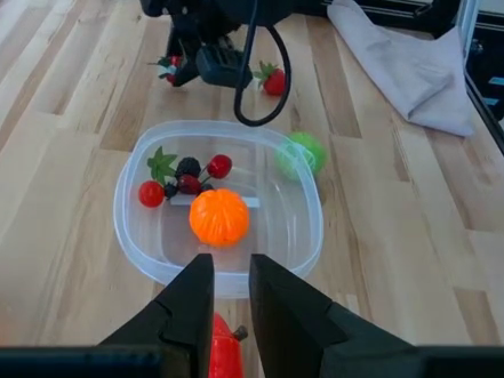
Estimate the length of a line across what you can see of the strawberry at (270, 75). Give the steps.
Actual size ≈ 3.6 cm
Edge pixels: (265, 92), (274, 65)
Size in pixels = √((274 − 265)² + (92 − 65)²) = 28 px
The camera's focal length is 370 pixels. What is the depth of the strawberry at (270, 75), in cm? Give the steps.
Depth = focal length × actual size / size in pixels = 370 × 3.6 / 28 = 47.6 cm
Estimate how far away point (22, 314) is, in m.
0.281
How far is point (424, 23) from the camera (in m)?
0.617
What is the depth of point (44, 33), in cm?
50.8
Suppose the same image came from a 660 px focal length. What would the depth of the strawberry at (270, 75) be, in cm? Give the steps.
Depth = focal length × actual size / size in pixels = 660 × 3.6 / 28 = 84.9 cm
